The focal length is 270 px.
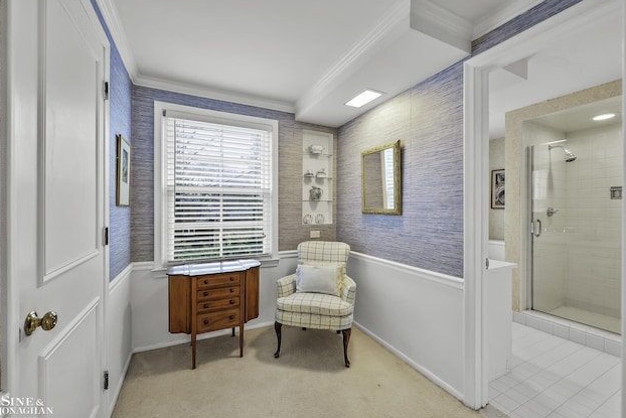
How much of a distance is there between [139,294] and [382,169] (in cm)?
256

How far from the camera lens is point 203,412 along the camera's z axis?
5.71 ft

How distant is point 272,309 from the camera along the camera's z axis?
3.04 metres

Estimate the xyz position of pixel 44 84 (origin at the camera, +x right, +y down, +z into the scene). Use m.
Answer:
(-0.93, -0.43, 0.93)

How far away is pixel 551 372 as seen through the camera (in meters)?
2.18

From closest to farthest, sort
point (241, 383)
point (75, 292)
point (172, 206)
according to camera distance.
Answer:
point (75, 292) → point (241, 383) → point (172, 206)

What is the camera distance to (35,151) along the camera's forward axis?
0.88 m

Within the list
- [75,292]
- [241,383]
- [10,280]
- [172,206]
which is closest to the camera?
[10,280]

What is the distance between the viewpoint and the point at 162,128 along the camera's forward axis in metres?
2.53

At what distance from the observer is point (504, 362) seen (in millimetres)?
2161

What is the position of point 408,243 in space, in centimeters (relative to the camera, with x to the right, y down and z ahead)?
(83, 30, 235)

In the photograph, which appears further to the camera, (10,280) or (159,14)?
(159,14)

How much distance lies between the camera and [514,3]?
1.54 metres

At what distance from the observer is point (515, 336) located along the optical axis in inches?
112

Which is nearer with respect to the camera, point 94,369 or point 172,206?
point 94,369

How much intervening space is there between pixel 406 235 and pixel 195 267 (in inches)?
76.1

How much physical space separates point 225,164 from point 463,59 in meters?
2.27

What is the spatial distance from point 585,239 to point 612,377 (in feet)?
5.65

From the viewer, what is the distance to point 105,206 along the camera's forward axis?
1568 mm

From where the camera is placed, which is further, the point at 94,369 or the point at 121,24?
the point at 121,24

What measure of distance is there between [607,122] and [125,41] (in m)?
4.77

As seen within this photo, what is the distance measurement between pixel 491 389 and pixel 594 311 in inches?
86.9

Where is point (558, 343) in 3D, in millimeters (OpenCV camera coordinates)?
(2426, 1336, 2667)
